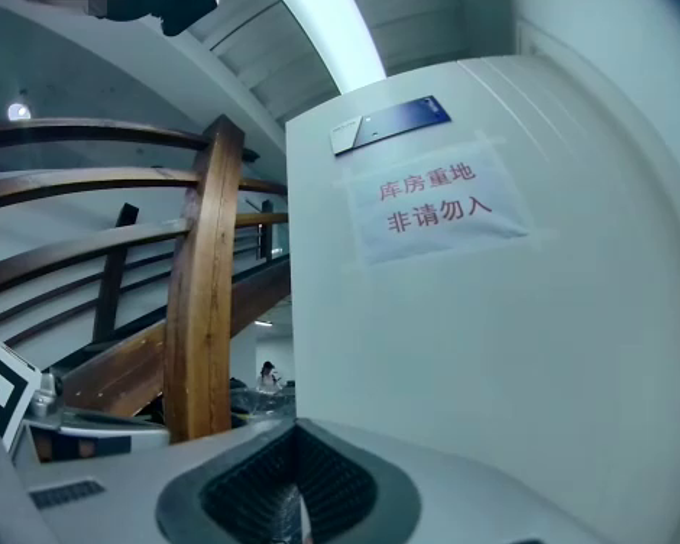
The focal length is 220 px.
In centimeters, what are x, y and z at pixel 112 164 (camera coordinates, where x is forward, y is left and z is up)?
(120.4, 185.2, 103.9)

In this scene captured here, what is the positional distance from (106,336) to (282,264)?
1.417 meters

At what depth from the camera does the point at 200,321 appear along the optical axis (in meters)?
0.503

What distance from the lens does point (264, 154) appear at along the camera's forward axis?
1.095 metres

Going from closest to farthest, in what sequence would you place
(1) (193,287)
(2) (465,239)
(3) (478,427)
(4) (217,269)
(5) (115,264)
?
(3) (478,427), (2) (465,239), (1) (193,287), (4) (217,269), (5) (115,264)

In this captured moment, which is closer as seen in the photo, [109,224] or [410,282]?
[410,282]

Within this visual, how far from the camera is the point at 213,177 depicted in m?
0.688

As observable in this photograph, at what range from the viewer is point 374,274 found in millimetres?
390

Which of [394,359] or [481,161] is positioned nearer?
[394,359]

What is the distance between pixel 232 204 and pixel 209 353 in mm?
542

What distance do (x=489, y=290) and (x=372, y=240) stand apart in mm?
211

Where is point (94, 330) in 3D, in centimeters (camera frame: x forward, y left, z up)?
(92.5, 172.2, -34.8)

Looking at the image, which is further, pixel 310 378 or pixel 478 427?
pixel 310 378

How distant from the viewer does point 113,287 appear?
3.660 ft

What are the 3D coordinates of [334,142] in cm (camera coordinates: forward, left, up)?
(52.8, 0.4, 32.6)

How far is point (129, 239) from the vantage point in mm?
405

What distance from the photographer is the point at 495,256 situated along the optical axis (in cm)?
32.8

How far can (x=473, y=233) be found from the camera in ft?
1.155

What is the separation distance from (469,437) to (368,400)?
6.58 inches

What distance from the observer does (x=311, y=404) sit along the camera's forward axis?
1.136 feet

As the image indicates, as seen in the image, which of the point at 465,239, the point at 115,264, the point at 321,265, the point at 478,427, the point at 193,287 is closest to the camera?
the point at 478,427

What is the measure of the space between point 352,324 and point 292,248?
21.5 cm

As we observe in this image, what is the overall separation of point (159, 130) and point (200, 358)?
767mm
